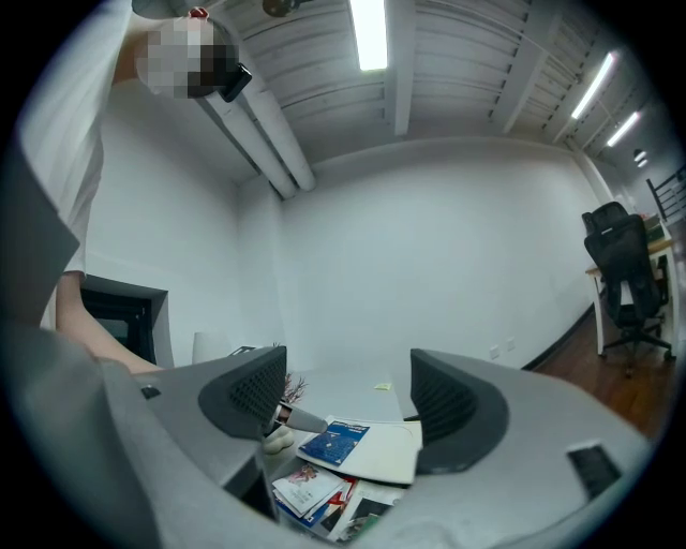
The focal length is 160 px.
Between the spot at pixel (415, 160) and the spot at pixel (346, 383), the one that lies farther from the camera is the spot at pixel (415, 160).
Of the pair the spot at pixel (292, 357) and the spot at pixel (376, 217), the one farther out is the spot at pixel (376, 217).
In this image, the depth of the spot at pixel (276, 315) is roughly 1.11 meters.
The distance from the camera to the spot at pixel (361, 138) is 1.42 meters.
